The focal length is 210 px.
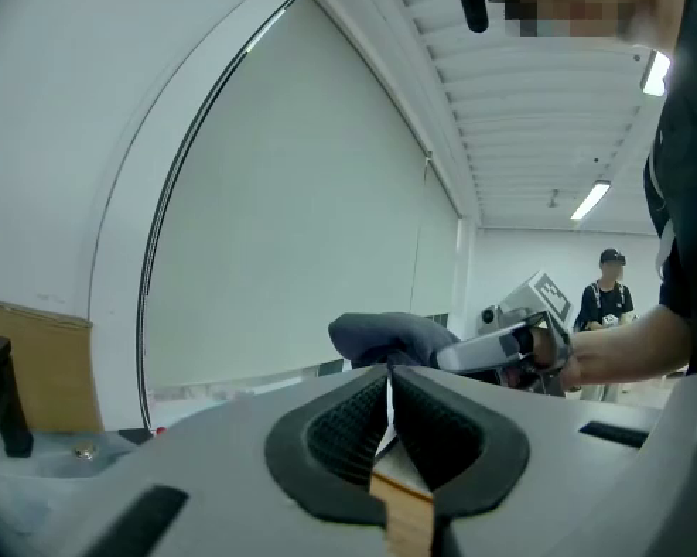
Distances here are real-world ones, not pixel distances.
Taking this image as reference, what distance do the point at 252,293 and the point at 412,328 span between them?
27.94 inches

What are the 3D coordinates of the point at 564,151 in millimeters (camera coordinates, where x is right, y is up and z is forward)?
(2393, 1412, 1413)

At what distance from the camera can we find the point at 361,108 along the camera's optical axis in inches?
42.99

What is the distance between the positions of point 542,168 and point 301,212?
3031mm

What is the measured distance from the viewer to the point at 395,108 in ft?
4.629

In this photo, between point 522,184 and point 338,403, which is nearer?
point 338,403

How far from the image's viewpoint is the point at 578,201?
204.5 cm

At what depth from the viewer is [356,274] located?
122.2 centimetres

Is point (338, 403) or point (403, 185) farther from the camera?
point (403, 185)

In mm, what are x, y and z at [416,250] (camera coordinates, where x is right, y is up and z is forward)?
(632, 257, 1919)

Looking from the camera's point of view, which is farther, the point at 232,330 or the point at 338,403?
the point at 232,330

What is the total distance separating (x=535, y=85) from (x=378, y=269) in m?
2.056

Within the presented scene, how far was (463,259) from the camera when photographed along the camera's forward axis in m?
3.357

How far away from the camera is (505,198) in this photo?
2.815 metres

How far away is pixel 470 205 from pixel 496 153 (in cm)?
132.5

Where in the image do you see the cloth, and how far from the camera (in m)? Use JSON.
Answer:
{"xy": [388, 332], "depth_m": 0.169}

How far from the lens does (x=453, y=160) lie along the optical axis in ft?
7.078

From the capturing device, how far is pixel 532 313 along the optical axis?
0.157 m
